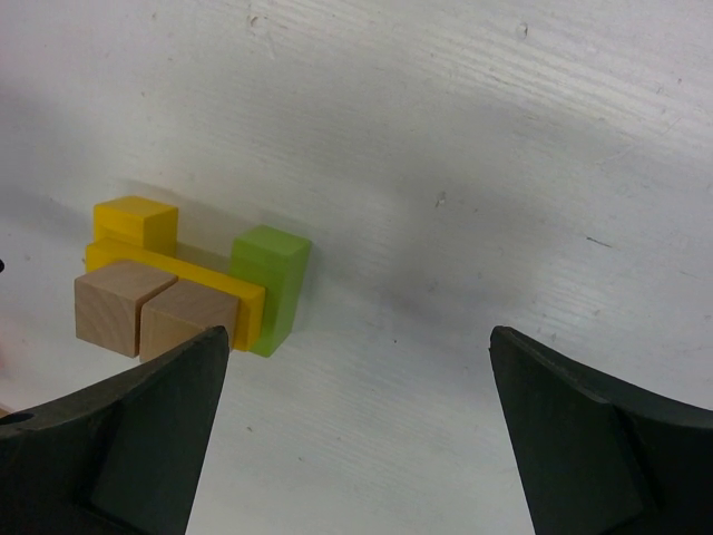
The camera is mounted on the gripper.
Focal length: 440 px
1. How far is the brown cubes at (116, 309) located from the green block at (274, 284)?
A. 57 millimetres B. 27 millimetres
A. 57 millimetres
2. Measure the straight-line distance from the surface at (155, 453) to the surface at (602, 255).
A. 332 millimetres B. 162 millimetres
B. 162 millimetres
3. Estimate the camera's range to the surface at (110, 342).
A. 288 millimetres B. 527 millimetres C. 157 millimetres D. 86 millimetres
C. 157 millimetres
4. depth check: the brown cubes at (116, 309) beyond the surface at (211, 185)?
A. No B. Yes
A. No
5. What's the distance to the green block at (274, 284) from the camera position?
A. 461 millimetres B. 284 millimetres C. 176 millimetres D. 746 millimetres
C. 176 millimetres
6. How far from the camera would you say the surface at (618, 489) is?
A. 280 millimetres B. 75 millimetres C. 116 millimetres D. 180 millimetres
B. 75 millimetres
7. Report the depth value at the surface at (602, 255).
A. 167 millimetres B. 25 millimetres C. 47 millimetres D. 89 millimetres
A. 167 millimetres
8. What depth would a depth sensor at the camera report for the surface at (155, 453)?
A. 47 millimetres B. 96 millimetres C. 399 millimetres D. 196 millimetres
B. 96 millimetres
